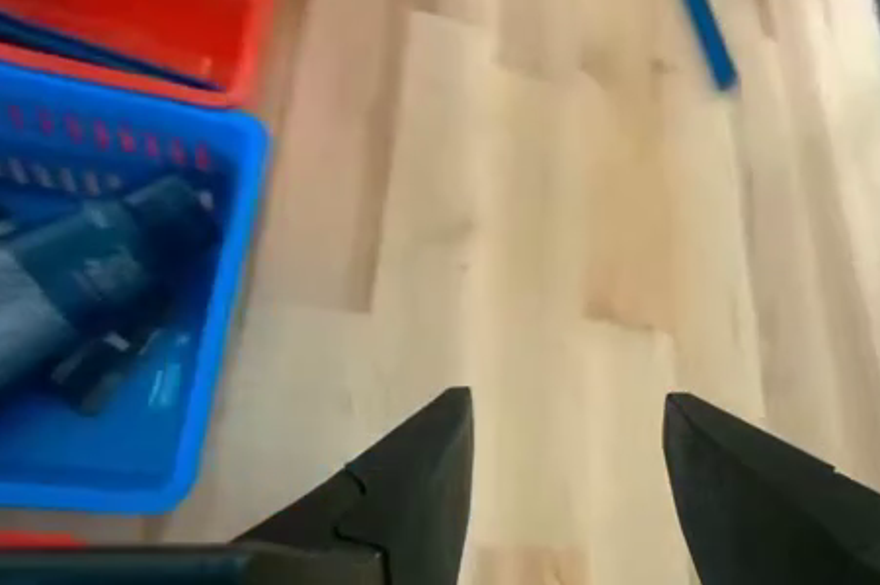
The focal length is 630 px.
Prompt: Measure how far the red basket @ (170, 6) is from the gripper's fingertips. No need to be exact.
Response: 0.25m

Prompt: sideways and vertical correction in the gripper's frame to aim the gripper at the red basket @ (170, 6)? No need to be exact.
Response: 0.15m left; 0.08m up

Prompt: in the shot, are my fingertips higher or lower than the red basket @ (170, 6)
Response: lower

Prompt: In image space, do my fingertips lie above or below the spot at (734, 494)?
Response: above

